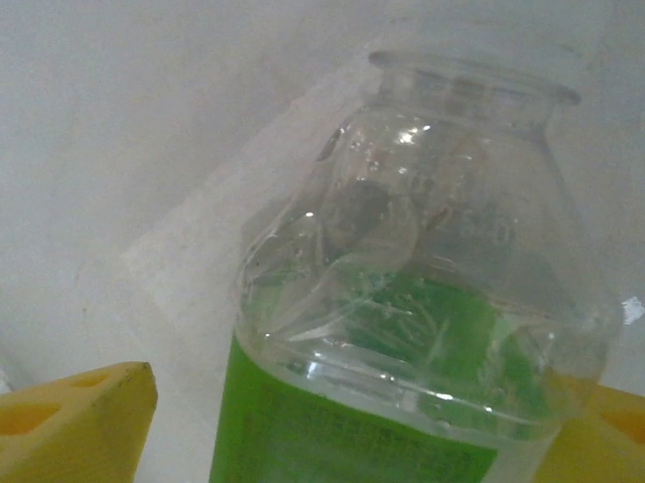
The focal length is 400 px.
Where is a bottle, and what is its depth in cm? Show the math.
Position in the image: (386, 235)
Opposite edges: (245, 258), (619, 311)
Size in pixels = sqrt((619 - 245)^2 + (311 - 258)^2) = 378 px
Actual size: about 10.0 cm
Distance = focal length * actual size / size in pixels = 400 * 10.0 / 378 = 10.6 cm
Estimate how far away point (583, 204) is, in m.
0.094
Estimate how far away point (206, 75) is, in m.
0.105
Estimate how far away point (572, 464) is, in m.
0.068
